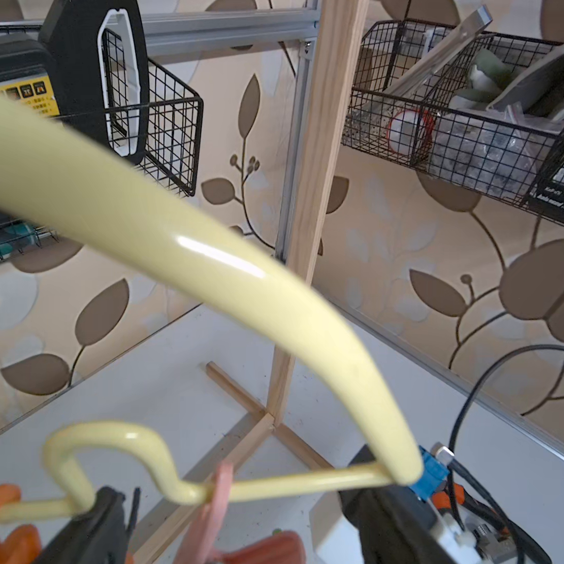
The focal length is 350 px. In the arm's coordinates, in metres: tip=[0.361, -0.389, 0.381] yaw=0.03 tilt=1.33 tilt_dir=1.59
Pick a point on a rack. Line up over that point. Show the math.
Rack: pixel (499, 158)
Where the gripper would land: (245, 503)
Gap right in the image ≈ 0.246 m
Gap up in the image ≈ 0.304 m
Image right, in the arm's axes = (cos(yaw), sin(yaw)) = (cos(0.03), sin(0.03)) = (1.000, 0.030)
Image up, in the arm's axes = (-sin(yaw), cos(yaw)) = (-0.030, 1.000)
Move = gap right × image right + gap up × image up = 0.246 × (1.000, 0.030) + 0.304 × (-0.030, 1.000) = (0.237, 0.311) m
New position = tip + move = (0.361, -0.389) + (0.237, 0.311) = (0.598, -0.078) m
Distance to move = √(0.237² + 0.311²) = 0.391 m
Lined up already (within 0.02 m)? 0.391 ≥ 0.02, so no
